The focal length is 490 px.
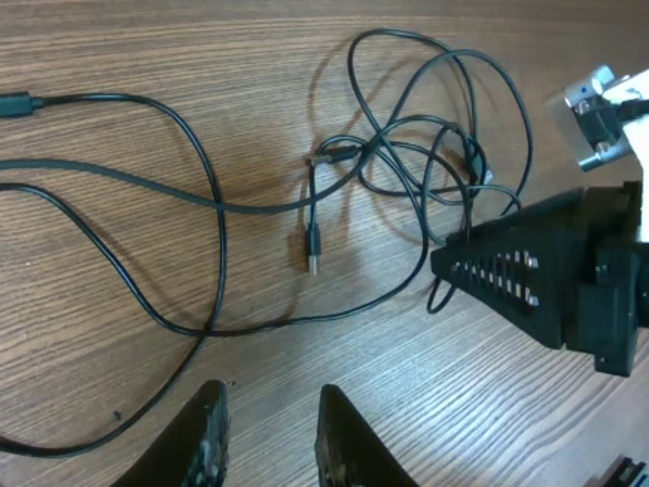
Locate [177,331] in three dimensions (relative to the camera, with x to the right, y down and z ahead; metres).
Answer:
(-0.079, 0.047, 0.253)

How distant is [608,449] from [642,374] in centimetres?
11.2

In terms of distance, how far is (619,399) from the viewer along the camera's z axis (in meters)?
0.576

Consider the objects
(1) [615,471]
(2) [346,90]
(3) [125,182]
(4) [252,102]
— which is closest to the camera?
(3) [125,182]

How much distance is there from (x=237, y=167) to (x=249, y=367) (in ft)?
0.385

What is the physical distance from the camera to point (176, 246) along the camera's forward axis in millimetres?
255

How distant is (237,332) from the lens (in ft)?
0.906

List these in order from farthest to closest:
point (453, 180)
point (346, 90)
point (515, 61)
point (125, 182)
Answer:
point (515, 61), point (453, 180), point (346, 90), point (125, 182)

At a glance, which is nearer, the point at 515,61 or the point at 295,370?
the point at 295,370

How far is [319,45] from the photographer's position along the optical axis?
31.7 cm

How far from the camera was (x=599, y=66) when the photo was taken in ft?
1.825

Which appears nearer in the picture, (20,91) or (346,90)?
(20,91)

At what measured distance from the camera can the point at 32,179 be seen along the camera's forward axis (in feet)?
0.695

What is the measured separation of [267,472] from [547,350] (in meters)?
0.314

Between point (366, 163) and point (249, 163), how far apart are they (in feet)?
0.297

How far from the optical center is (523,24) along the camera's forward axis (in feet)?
1.525

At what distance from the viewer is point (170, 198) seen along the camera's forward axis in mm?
253

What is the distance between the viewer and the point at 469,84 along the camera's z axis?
1.346 ft

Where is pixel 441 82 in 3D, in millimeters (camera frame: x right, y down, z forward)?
(92, -128, 392)

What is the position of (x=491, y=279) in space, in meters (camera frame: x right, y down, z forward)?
(0.088, 0.019, 0.266)

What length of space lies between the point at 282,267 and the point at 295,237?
0.069 feet

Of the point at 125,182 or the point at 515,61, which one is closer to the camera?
the point at 125,182

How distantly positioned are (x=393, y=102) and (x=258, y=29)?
118mm
